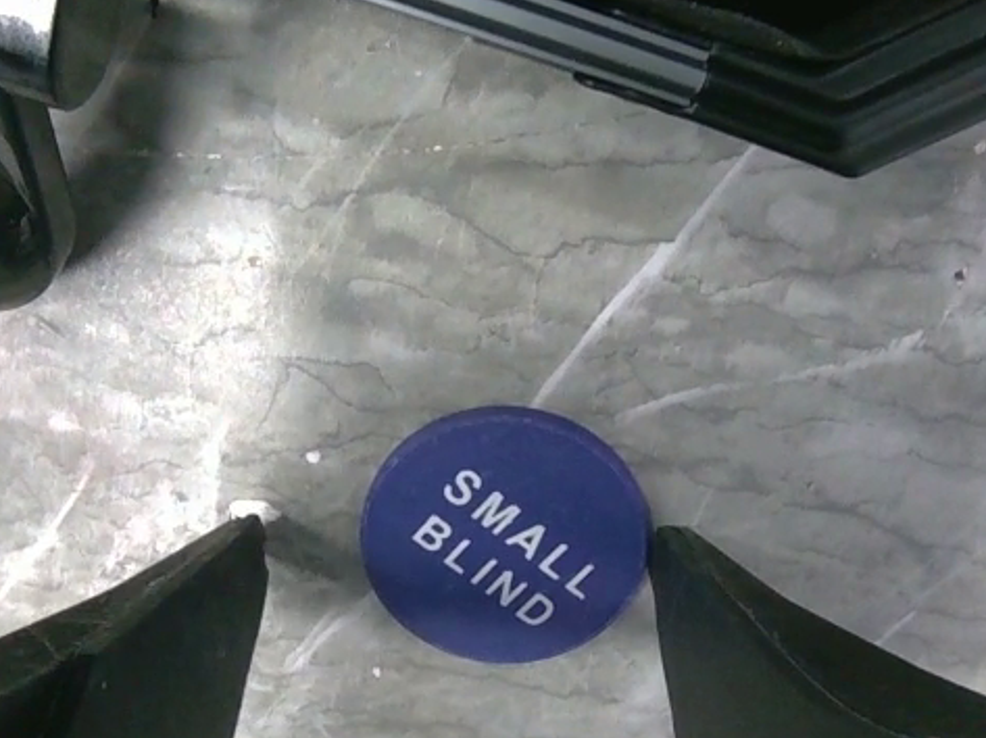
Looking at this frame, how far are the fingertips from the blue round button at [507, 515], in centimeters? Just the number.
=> 1
